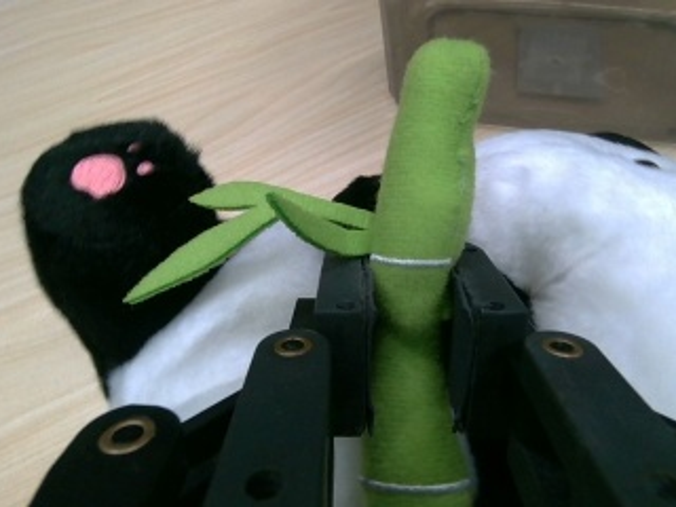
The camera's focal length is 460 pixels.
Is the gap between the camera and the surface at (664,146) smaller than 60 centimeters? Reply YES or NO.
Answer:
YES
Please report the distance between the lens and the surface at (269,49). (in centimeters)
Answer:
32.6
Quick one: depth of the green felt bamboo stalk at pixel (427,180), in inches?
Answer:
3.4
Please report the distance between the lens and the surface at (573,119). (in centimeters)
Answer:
25.2
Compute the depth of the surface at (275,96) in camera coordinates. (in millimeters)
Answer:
301
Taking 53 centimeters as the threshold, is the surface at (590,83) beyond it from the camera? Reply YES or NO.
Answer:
NO
